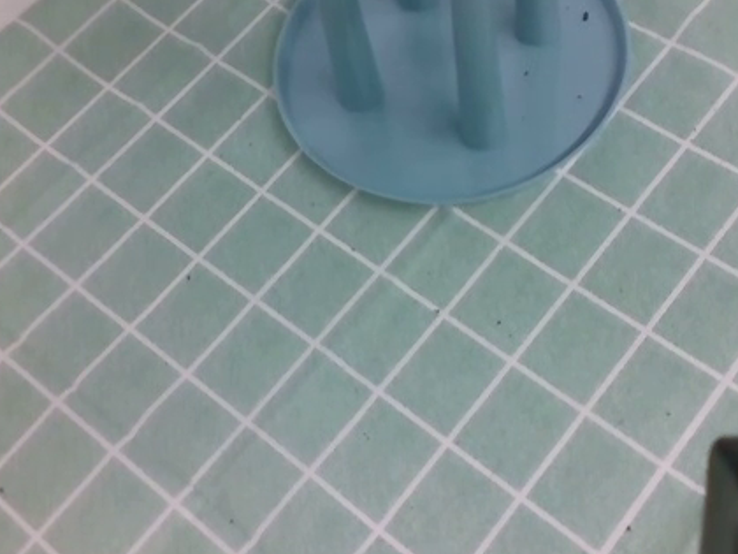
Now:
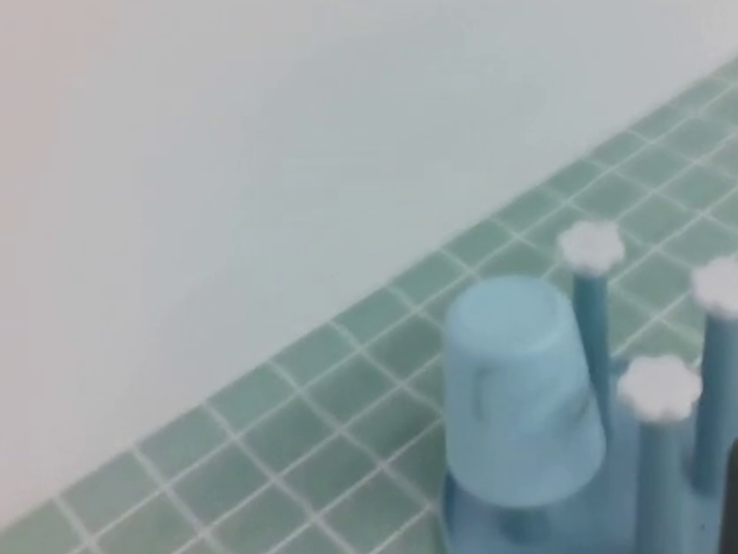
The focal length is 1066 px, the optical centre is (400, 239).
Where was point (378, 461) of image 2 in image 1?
[211, 55]
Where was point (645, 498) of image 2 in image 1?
[465, 53]
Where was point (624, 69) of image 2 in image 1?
out of view
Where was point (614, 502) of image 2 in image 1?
[443, 64]
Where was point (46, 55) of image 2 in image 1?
out of view
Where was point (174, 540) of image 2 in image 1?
[17, 157]
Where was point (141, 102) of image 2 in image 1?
out of view
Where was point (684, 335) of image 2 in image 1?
out of view
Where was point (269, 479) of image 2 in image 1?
[103, 86]
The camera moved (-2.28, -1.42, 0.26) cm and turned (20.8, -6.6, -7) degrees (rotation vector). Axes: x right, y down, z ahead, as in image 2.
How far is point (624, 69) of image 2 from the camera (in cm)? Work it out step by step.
Match in image 1: out of view, so can't triangulate
Depth ≈ 76.2 cm
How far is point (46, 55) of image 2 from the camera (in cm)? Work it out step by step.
Match in image 1: out of view, so can't triangulate
Depth ≈ 46.8 cm
